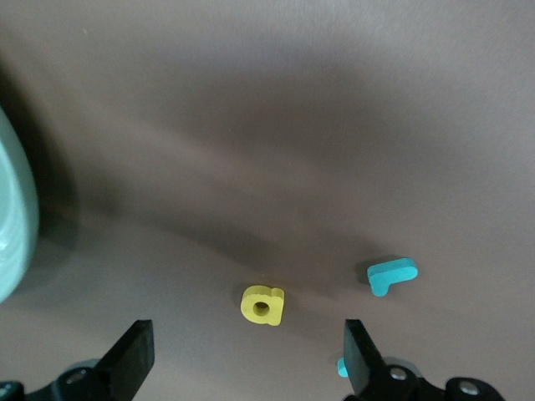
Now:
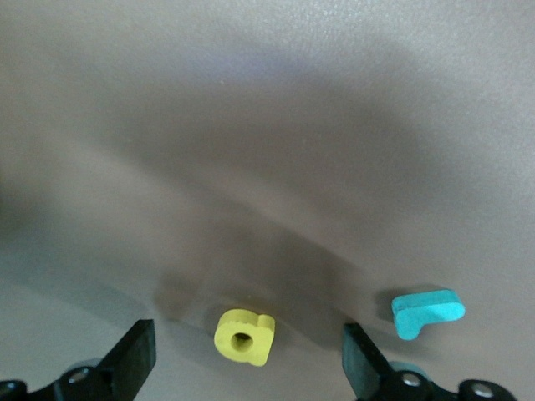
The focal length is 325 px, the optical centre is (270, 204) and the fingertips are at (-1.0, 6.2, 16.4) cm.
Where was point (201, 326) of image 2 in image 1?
[230, 300]
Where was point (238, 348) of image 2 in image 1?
[259, 314]
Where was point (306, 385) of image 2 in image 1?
[311, 336]
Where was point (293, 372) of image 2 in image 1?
[301, 327]
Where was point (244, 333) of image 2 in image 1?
[262, 302]
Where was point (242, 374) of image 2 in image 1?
[263, 333]
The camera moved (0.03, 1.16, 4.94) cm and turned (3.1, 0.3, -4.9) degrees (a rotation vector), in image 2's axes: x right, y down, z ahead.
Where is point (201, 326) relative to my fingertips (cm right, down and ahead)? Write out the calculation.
Same point in image 1: (230, 300)
Lens distortion: small
Without the rotation = (230, 300) rotated by (-3.1, -0.3, 4.9) degrees = (219, 316)
Parallax in x = 219 − 201 = 18 px
Pixels from centre = 219 − 270 = -51 px
Depth = (focal length × move right − pixels from centre × move ahead) / parallax = (325 × 0.03 − (-51) × 4.94) / 18 = (9.75 − (-251.94)) / 18 = 261.69 / 18 = 14.5 cm
Right of the camera = (x − centre x) × depth / focal length = (201 − 270) × 14.5 / 325 = -3.1 cm
Down from the camera = (y − centre y) × depth / focal length = (326 − 204) × 14.5 / 325 = 5.4 cm
Offset = (right, down, depth) − fingertips = (-3.1, 5.4, 14.5) − (-1.0, 6.2, 16.4) = (-2.1, -0.8, -1.9) cm
Between the fingers? maybe
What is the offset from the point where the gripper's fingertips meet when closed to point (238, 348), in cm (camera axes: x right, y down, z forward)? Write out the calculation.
Same point in image 1: (259, 314)
Lens distortion: small, but the shift is too small to rely on once the turn is undone
Depth ≈ 14.5 cm
Right of the camera = (x − centre x) × depth / focal length = (238 − 270) × 14.5 / 325 = -1.4 cm
Down from the camera = (y − centre y) × depth / focal length = (348 − 204) × 14.5 / 325 = 6.4 cm
Offset = (right, down, depth) − fingertips = (-1.4, 6.4, 14.5) − (-1.0, 6.2, 16.4) = (-0.4, 0.2, -1.9) cm
Between the fingers? yes
